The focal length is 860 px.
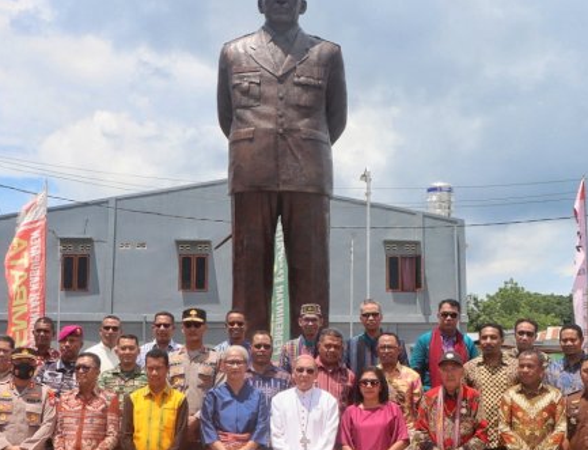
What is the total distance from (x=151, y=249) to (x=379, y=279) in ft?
21.2

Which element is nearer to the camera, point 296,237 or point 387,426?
point 387,426

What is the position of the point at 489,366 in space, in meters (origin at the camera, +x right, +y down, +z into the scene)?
(1.30, 0.94, 5.80)

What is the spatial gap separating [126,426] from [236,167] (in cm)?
224

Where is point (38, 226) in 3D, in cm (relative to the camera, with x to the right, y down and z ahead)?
(-465, 2, 1546)

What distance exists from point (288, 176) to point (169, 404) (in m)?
2.04

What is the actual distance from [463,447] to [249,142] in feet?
8.98

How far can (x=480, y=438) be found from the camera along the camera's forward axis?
5360 millimetres

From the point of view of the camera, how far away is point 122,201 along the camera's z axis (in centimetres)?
2416

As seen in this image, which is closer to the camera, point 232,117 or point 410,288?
point 232,117

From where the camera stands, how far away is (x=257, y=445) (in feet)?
17.0

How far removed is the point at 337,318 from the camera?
79.4ft

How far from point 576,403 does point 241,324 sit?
2.22m

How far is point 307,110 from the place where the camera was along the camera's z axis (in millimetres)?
6625

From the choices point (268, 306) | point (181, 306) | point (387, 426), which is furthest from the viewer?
point (181, 306)

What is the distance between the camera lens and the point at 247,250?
650 centimetres

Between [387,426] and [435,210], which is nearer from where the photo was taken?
[387,426]

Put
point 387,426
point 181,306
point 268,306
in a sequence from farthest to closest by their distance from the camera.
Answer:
point 181,306 → point 268,306 → point 387,426

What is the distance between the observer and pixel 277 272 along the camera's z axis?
10703 mm

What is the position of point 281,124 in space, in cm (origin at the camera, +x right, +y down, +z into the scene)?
(-10, -76, 656)

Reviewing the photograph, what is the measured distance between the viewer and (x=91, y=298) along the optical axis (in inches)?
937

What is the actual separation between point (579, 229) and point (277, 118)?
974cm

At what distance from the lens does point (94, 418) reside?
208 inches
